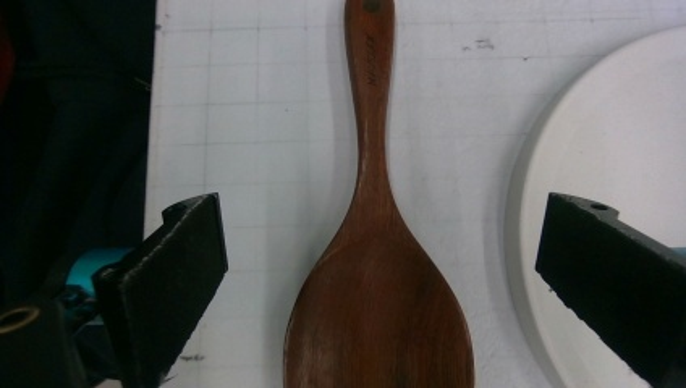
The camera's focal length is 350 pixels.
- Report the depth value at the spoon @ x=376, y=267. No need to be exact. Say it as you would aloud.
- five inches
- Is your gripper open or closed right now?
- It's open.
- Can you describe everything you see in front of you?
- A dark brown wooden spoon lies on a white surface marked with a faint grid, its handle pointing to the top of the view. Part of a round white plate-like object is on the right, and the left edge is dark. Two black gripper fingers reach in from the left and right sides.
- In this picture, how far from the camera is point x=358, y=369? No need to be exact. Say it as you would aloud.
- five inches
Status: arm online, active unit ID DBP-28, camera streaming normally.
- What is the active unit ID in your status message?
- DBP-28
